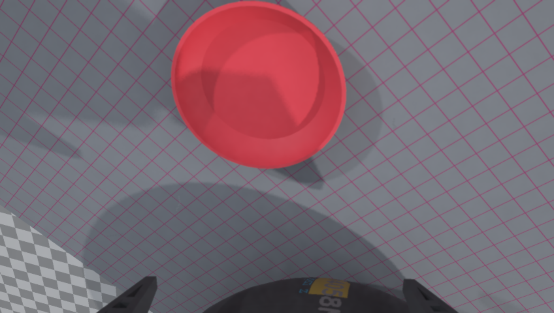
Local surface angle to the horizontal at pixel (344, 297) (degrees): 64 degrees
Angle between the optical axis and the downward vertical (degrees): 34 degrees
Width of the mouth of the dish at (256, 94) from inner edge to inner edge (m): 0.057 m
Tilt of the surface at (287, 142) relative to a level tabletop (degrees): 43 degrees
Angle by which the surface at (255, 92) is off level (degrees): 0 degrees
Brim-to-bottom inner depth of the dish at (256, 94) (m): 0.010 m
